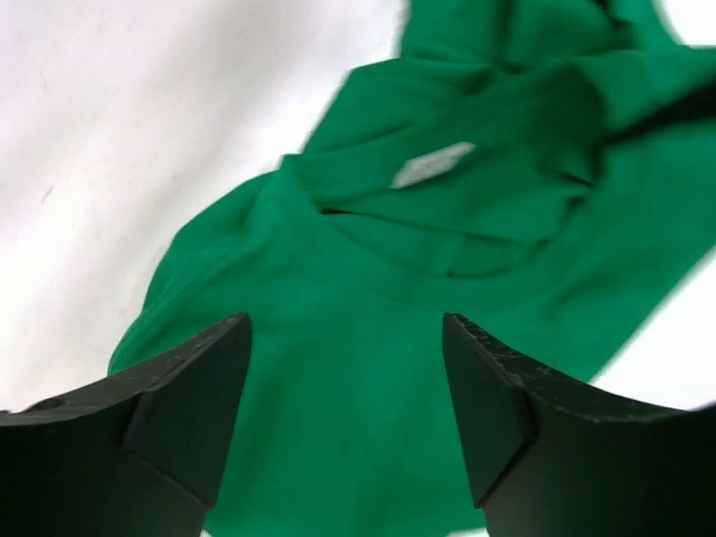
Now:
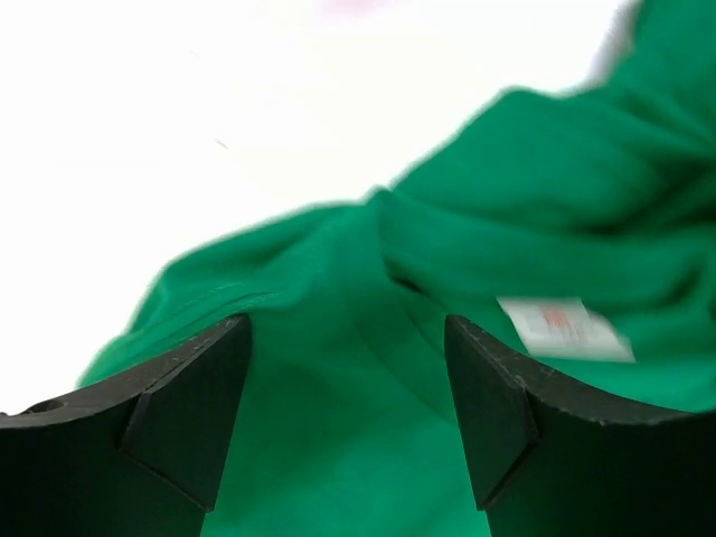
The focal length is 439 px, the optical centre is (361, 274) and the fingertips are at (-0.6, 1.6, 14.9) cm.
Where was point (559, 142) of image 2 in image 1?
[390, 88]
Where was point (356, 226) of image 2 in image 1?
[284, 184]
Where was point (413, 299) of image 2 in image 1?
[340, 220]
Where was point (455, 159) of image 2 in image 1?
[333, 121]
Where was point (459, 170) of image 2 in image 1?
[337, 126]
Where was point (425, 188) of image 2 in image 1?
[321, 144]
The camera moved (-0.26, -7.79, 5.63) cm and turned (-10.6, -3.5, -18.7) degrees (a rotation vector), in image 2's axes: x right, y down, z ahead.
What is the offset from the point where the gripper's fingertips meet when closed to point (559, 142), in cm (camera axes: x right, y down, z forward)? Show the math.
In image 1: (390, 88)
Lens distortion: small
Corrected for the turn = (390, 88) rotated by (10.6, 3.5, 18.7) degrees = (500, 8)
Parallax in y = 8 - 142 = -134 px
Pixels from centre = 8 - 274 = -266 px
Depth = (focal length × move down - pixels from centre × move ahead) / parallax = (439 × (-7.79) - (-266) × 5.63) / (-134) = (-3419.81 - (-1497.58)) / (-134) = -1922.23 / (-134) = 14.3 cm
Right of the camera = (x - centre x) × depth / focal length = (559 - 361) × 14.3 / 439 = 6.4 cm
Down from the camera = (y - centre y) × depth / focal length = (142 - 274) × 14.3 / 439 = -4.3 cm
From the fingertips = (right, down, depth) - fingertips = (6.4, -4.3, 14.3) - (-0.6, 1.6, 14.9) = (7.0, -5.9, -0.6) cm
Is that point where the fingertips would close? no
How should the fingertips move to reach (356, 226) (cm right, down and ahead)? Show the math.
In image 1: (284, 184)
Lens distortion: small
Corrected for the turn = (284, 184) rotated by (10.6, 3.5, 18.7) degrees = (355, 80)
Parallax in y = 80 - 226 = -146 px
Pixels from centre = 80 - 274 = -194 px
Depth = (focal length × move down - pixels from centre × move ahead) / parallax = (439 × (-7.79) - (-194) × 5.63) / (-146) = (-3419.81 - (-1092.22)) / (-146) = -2327.59 / (-146) = 15.9 cm
Right of the camera = (x - centre x) × depth / focal length = (356 - 361) × 15.9 / 439 = -0.2 cm
Down from the camera = (y - centre y) × depth / focal length = (226 - 274) × 15.9 / 439 = -1.7 cm
From the fingertips = (right, down, depth) - fingertips = (-0.2, -1.7, 15.9) - (-0.6, 1.6, 14.9) = (0.4, -3.3, 1.0) cm
Is that point where the fingertips would close? no
